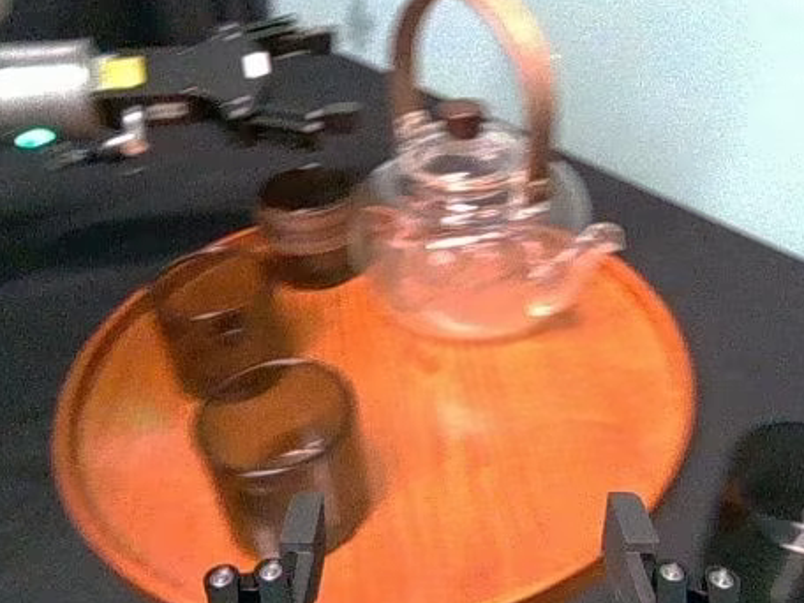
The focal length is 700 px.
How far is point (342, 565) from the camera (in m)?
0.293
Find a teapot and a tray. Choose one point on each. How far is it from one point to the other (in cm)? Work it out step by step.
Teapot: at (478, 245), depth: about 37.3 cm
Tray: at (498, 445), depth: about 34.2 cm
Difference across the image: about 10.1 cm
Depth difference = 37.3 - 34.2 = 3.1 cm
Distance = sqrt(difference across the image^2 + depth difference^2) = sqrt(10.1^2 + 3.1^2) = 10.6 cm
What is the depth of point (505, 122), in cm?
69.7
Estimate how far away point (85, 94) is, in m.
0.395
